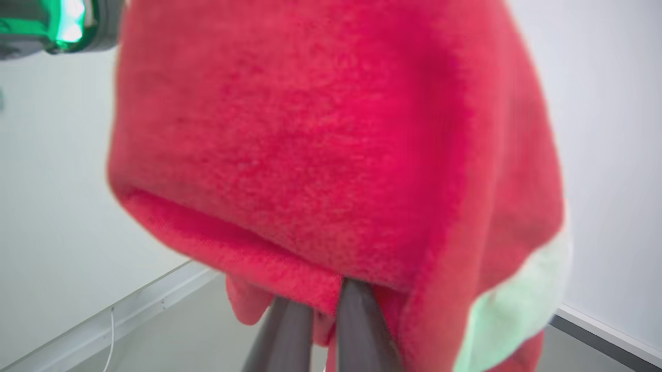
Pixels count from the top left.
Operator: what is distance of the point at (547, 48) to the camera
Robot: 0.349 m from the camera.
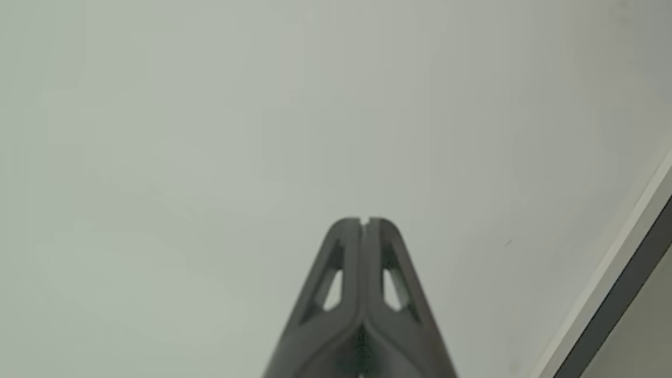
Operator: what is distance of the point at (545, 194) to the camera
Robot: 0.640 m from the camera.
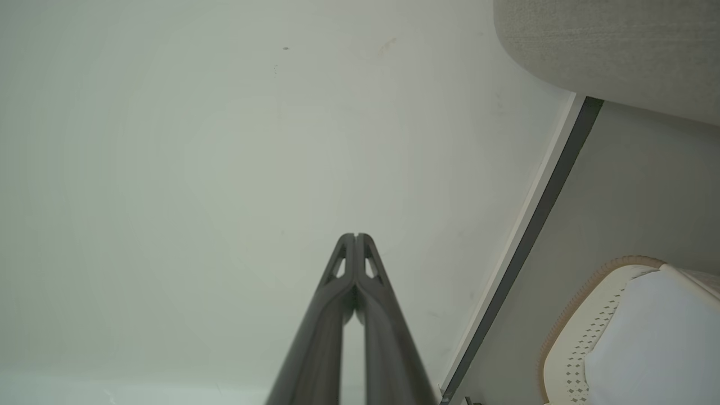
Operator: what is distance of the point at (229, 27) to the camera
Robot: 0.429 m from the camera.
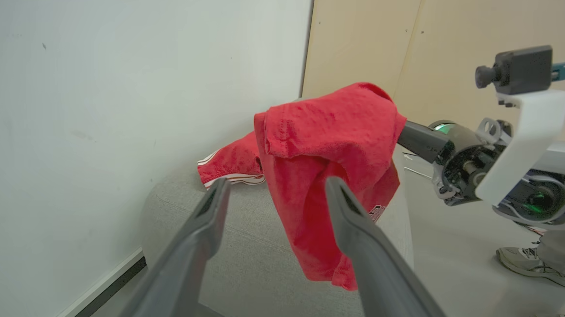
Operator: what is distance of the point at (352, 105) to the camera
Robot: 0.219 m from the camera.
